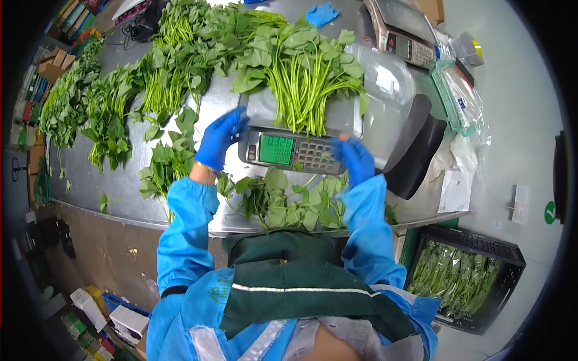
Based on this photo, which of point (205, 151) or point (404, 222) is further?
point (404, 222)

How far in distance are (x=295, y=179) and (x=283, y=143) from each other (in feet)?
0.406

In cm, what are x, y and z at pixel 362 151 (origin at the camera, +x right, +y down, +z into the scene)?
(15.4, -5.3, 35.0)

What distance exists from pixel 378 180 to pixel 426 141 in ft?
1.515

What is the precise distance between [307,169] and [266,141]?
14.5 cm

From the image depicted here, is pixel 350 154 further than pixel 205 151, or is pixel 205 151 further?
pixel 350 154

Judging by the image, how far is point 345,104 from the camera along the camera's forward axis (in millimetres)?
447

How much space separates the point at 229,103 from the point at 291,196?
356mm

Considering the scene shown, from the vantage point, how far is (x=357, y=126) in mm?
442

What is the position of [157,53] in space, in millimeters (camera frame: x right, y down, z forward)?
(-442, -428, 407)

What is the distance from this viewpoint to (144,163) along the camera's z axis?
533 mm

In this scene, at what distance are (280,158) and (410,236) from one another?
796 millimetres

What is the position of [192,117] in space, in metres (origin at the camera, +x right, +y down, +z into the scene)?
(-0.308, -0.196, 0.524)

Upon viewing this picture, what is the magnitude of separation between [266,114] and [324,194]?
29.2 centimetres

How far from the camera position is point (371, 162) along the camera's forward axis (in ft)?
1.148

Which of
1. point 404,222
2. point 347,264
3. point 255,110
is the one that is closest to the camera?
point 347,264

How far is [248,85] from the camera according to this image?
16.49 inches

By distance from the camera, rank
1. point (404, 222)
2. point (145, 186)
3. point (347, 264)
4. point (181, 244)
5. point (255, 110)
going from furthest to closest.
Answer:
point (404, 222)
point (145, 186)
point (255, 110)
point (347, 264)
point (181, 244)

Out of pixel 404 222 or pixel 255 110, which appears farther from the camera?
pixel 404 222

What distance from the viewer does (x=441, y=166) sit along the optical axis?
23.22 inches

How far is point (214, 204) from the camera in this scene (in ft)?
1.106

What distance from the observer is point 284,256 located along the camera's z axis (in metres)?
0.349

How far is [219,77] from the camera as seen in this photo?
0.522 metres
